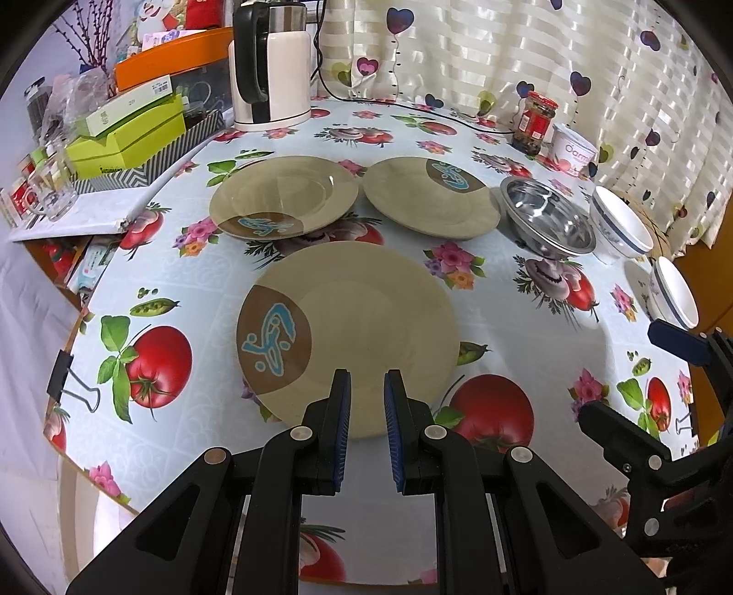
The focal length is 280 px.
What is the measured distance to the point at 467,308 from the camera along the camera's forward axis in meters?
0.21

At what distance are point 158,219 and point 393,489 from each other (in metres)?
0.35

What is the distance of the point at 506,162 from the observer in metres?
0.40

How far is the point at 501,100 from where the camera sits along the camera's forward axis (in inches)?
17.81

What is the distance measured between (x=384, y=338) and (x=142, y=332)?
0.20 metres

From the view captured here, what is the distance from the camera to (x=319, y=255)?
0.714ft

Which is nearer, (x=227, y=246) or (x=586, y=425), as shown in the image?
(x=586, y=425)

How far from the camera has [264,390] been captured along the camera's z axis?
0.514ft

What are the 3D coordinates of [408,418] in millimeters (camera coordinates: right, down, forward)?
(14, 36, 86)

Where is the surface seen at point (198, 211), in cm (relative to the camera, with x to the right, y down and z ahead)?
(-18.4, -10.7, 26.1)

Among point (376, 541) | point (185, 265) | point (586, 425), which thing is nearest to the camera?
point (586, 425)

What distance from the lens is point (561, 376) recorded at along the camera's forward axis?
0.19 meters

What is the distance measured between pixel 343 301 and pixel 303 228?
0.07 metres

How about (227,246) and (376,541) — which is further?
(227,246)

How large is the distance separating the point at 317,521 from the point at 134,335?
0.658 feet

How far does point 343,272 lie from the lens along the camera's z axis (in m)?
0.22

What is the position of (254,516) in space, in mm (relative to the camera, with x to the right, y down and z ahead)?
(-24, 46, 45)

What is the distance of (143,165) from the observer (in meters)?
0.27

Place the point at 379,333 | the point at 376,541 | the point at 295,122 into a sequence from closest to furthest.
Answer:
the point at 376,541 < the point at 379,333 < the point at 295,122

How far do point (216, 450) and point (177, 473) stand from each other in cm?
11.9

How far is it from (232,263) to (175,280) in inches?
2.24

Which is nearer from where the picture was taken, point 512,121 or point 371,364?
point 371,364

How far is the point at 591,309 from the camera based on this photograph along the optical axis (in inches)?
9.01
